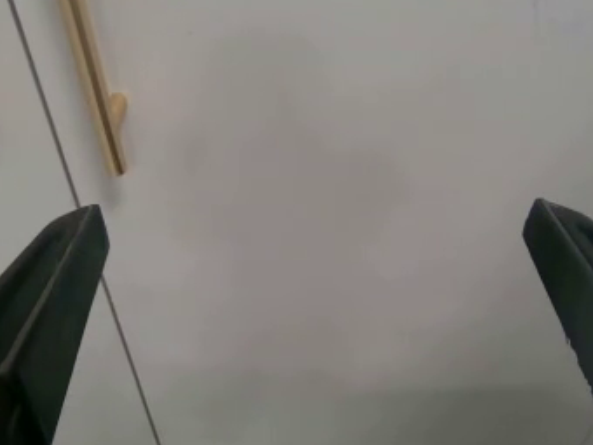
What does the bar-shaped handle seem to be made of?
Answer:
It seems to be made of a brass- or gold-coloured metal.
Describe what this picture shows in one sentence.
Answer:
A close-up of smooth pale panels with a thin dark gap between them and a gold-coloured bar handle at the upper left, with two dark gripper fingers at the sides.
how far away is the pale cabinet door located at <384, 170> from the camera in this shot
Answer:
approximately 11.9 in
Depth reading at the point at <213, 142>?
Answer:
approximately 11.4 in
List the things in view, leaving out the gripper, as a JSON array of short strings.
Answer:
["pale flat panels", "gold-coloured bar handle"]
